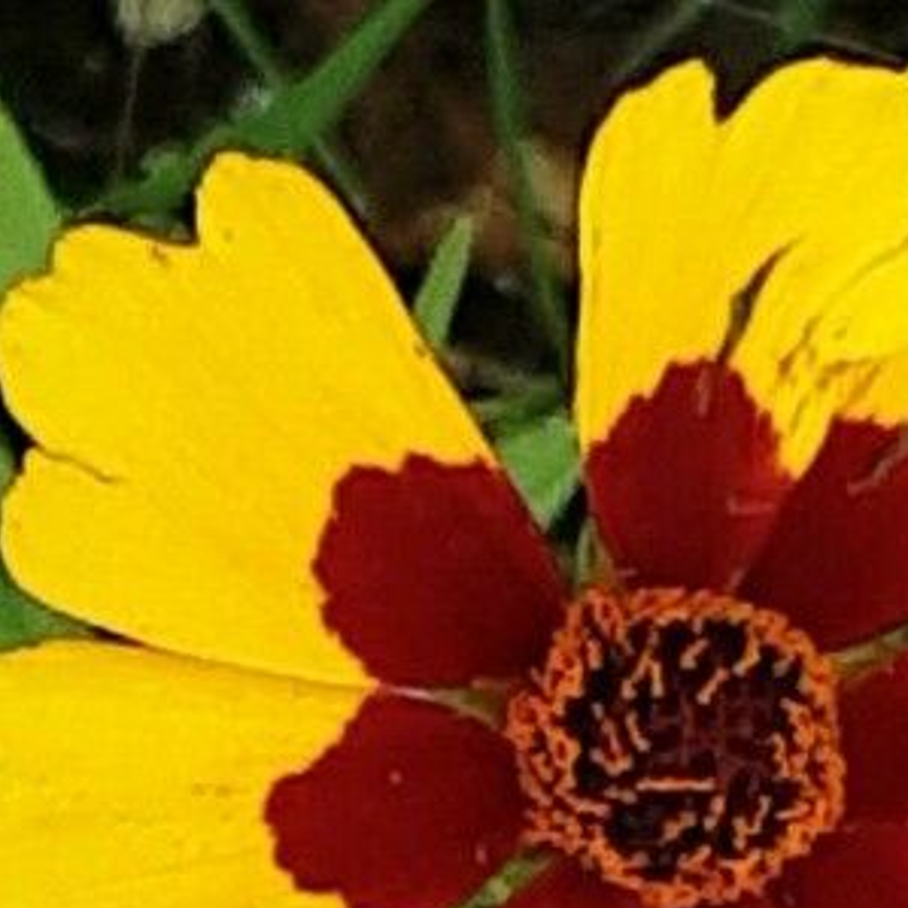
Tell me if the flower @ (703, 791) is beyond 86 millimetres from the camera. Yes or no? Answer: Yes
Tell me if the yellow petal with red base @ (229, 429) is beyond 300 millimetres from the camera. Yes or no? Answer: No
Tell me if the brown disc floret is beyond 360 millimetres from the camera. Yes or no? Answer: No
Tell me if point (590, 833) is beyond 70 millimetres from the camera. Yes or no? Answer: Yes
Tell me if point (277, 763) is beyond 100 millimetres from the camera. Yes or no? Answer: Yes
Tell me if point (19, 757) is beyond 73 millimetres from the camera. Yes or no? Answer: Yes
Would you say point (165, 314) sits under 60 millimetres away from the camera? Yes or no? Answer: No
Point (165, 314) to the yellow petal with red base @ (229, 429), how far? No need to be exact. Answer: Around 3 millimetres
